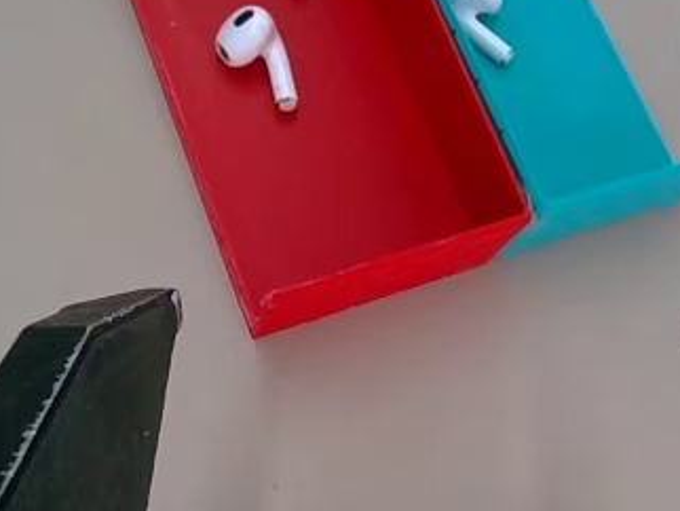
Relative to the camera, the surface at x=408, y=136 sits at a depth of 0.253 meters.
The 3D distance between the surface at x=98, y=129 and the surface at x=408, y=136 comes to 0.089 meters.
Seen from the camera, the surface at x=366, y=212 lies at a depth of 0.240 meters.
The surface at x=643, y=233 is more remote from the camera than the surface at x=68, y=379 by 0.189 meters.
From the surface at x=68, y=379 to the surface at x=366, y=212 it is 0.174 meters.
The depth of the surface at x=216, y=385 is 0.212 meters.
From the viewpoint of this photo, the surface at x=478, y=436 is 0.222 meters away.
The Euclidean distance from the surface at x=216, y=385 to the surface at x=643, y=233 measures 0.141 meters.
